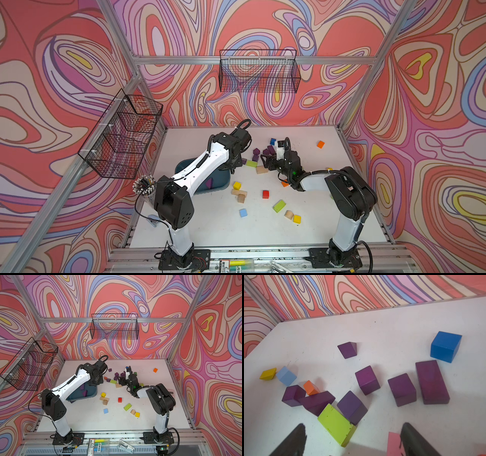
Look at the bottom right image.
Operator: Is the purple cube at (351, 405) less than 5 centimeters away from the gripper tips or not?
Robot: nope
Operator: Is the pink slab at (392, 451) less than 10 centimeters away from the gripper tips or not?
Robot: yep
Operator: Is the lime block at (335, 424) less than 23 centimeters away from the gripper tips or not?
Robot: yep
